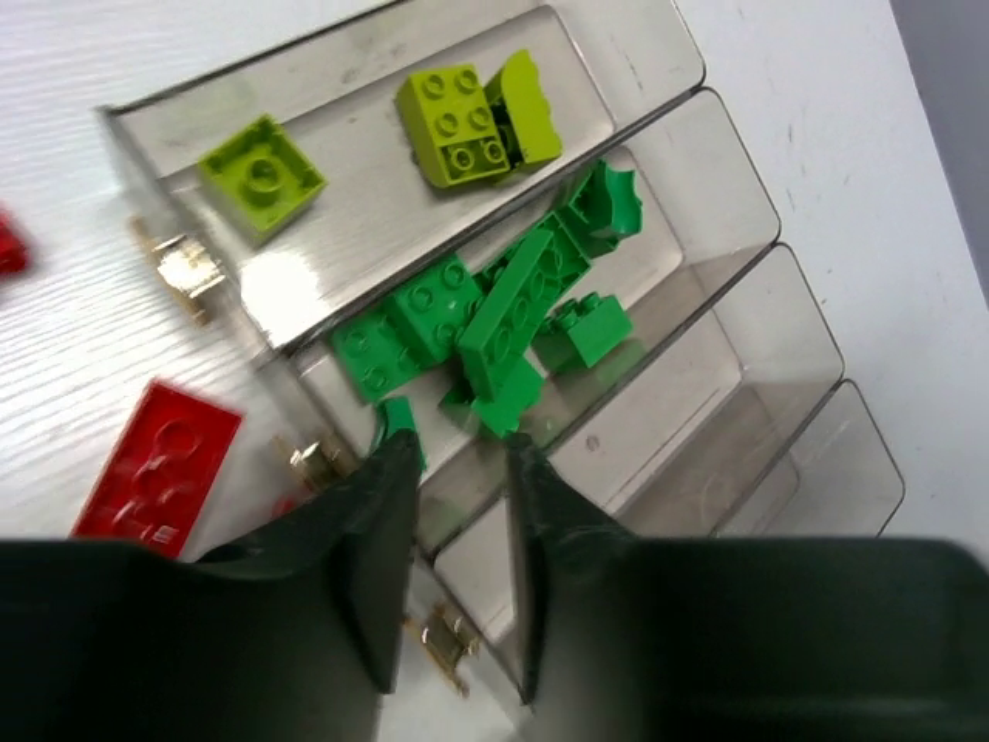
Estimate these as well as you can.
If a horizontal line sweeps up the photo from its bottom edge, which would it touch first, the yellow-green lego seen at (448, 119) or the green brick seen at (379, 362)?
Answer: the green brick
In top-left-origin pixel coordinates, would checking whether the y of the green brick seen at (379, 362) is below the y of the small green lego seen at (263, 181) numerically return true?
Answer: no
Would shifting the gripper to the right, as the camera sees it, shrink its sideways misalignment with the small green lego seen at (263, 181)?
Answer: no
